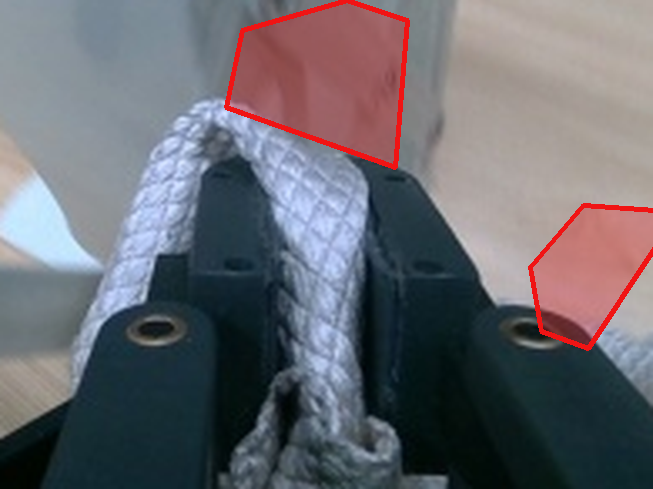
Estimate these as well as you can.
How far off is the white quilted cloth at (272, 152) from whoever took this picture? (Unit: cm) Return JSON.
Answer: {"value_cm": 10.0}
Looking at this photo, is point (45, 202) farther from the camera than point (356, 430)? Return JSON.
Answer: {"value": true}
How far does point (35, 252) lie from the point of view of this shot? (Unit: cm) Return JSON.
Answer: {"value_cm": 25.1}
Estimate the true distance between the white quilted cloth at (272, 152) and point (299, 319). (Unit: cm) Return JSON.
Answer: {"value_cm": 2.6}
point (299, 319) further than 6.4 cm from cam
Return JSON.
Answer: {"value": true}
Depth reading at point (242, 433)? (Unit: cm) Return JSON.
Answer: {"value_cm": 8.1}
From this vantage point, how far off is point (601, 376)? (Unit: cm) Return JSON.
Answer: {"value_cm": 6.9}
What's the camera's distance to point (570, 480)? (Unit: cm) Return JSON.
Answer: {"value_cm": 5.7}
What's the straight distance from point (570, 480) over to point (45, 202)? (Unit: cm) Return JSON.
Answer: {"value_cm": 24.3}
